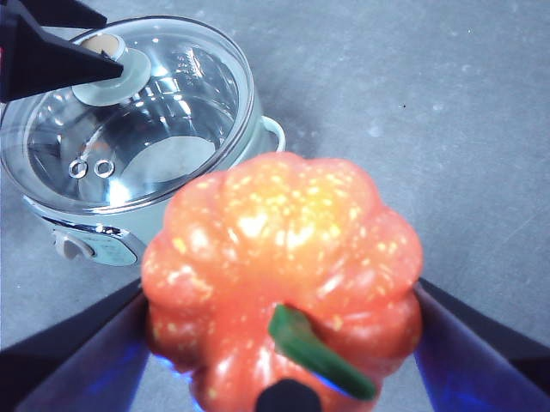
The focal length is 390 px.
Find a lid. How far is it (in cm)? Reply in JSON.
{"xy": [106, 146], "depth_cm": 46.7}
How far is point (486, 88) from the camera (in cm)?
51.0
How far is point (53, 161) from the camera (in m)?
0.404
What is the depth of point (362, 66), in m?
0.553
